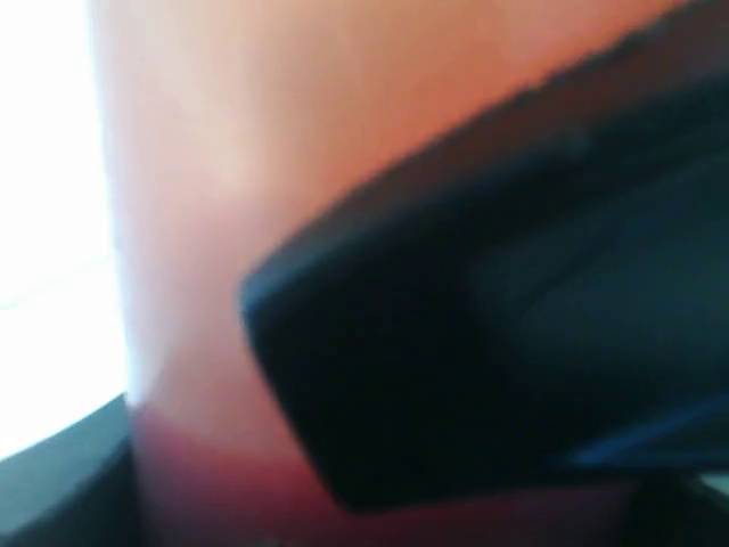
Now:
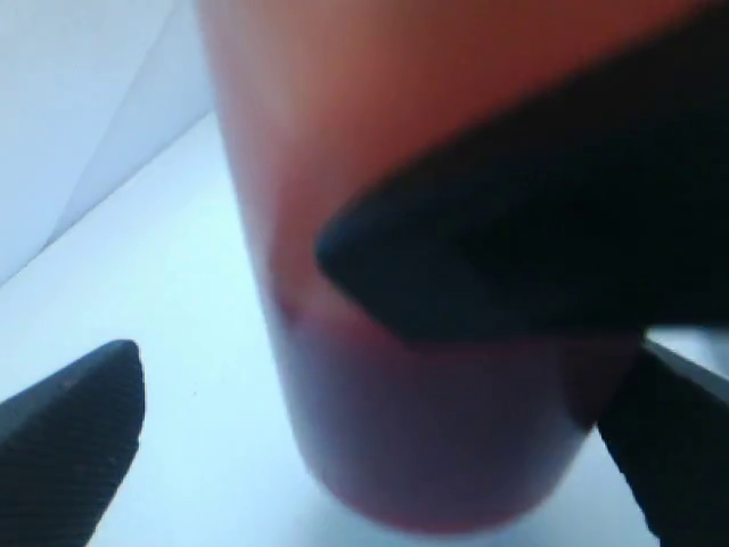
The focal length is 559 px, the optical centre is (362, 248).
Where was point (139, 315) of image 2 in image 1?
out of view
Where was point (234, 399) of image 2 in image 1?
out of view
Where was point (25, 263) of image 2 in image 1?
out of view
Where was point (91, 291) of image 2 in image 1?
out of view
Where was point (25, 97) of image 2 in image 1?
out of view
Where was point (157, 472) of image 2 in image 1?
out of view
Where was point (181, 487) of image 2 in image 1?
out of view
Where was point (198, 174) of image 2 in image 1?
[79, 333]
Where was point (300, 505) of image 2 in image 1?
out of view
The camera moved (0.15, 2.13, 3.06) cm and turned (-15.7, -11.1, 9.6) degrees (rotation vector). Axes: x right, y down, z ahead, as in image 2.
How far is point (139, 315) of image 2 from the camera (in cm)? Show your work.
In image 1: out of view, so can't triangulate
Depth by eye ~ 29.0 cm
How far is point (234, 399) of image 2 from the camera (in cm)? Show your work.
In image 1: out of view, so can't triangulate
Depth by eye ~ 22.7 cm
